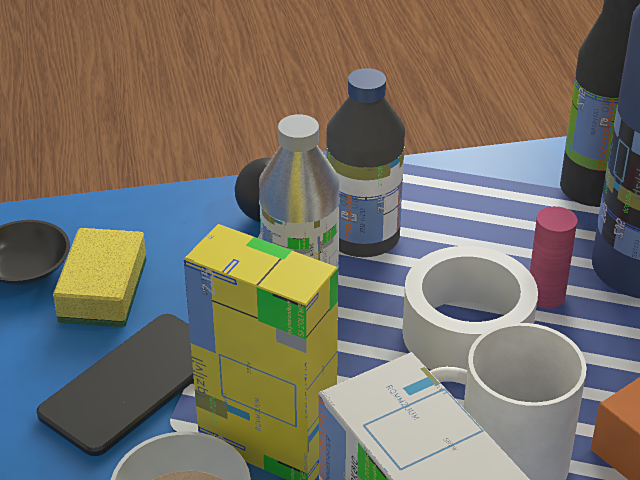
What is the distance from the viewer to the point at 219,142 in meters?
2.758

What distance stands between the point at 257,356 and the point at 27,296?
29.6 cm

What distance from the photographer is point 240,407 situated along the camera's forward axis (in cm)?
92.9

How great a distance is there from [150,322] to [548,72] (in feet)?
6.717

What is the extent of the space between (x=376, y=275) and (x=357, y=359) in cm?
10.1

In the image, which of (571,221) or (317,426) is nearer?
(317,426)

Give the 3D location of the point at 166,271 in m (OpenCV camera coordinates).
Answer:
(-0.129, 0.026, 1.127)

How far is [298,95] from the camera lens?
2.892m

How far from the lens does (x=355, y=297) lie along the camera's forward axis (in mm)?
1100

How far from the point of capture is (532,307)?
1.019 meters

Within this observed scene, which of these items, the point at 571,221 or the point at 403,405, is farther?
the point at 571,221

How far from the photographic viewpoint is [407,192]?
120.8 centimetres

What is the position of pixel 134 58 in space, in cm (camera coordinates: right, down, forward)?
(-41.5, -40.6, 300.7)

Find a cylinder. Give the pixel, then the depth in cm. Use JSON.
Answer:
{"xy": [552, 254], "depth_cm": 105.3}

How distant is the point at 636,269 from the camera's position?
108.1cm

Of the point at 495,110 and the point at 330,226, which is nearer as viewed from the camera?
the point at 330,226

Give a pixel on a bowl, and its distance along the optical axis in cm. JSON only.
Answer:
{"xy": [31, 251], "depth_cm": 114.1}

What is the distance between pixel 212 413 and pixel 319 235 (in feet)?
0.545

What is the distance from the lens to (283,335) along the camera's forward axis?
861 mm
